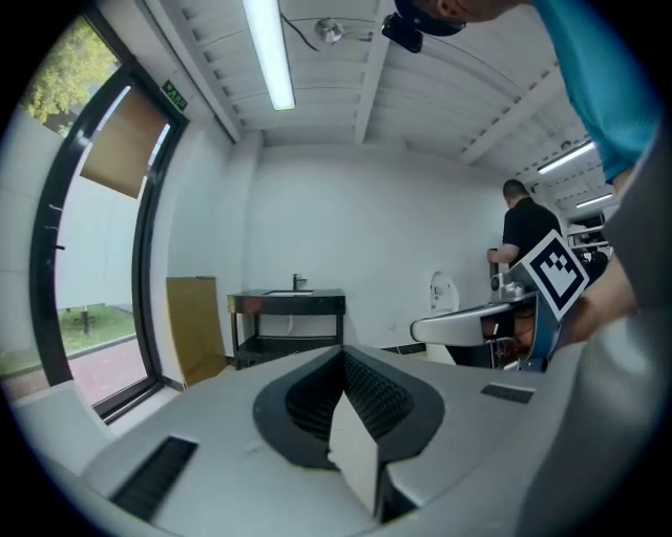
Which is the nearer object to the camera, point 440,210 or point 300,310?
point 300,310

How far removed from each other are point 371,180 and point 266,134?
1.643 meters

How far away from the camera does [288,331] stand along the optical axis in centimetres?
155.5

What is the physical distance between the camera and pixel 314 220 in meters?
1.802

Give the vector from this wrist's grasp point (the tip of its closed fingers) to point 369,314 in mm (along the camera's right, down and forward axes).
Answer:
(322, 525, 1673)

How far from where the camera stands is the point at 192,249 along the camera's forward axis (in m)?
1.173

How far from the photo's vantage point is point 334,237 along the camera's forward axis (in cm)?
180.4

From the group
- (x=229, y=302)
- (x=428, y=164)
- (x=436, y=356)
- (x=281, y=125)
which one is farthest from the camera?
(x=428, y=164)

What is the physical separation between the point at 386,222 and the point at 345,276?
2.671ft

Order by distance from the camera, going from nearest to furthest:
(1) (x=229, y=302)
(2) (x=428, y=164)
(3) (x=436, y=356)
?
(1) (x=229, y=302), (3) (x=436, y=356), (2) (x=428, y=164)

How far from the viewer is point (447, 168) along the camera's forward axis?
194.3 centimetres

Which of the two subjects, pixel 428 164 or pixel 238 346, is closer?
pixel 238 346

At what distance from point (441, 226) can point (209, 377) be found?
3.207 m

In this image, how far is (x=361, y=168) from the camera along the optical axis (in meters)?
1.864

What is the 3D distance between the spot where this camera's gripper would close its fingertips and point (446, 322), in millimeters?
99

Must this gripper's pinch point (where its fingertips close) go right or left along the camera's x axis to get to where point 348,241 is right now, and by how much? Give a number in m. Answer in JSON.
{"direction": "right", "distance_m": 0.077}

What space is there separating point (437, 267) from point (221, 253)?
2.599 metres

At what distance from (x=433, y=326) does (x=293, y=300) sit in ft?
3.975

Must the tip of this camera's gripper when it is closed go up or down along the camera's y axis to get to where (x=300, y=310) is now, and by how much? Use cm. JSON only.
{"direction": "down", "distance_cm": 32.3}

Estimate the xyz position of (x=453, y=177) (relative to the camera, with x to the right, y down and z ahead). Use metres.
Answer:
(1.711, -1.328, 1.939)

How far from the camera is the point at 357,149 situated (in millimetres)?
1877

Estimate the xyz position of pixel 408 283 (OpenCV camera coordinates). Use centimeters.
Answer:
(82.6, 23.2, 182.5)

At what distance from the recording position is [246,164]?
1.590 meters

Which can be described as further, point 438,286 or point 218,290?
point 438,286

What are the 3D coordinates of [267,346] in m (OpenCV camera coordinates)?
(-0.709, 0.795, 1.350)

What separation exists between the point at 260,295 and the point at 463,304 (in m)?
2.482

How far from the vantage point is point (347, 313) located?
1.771m
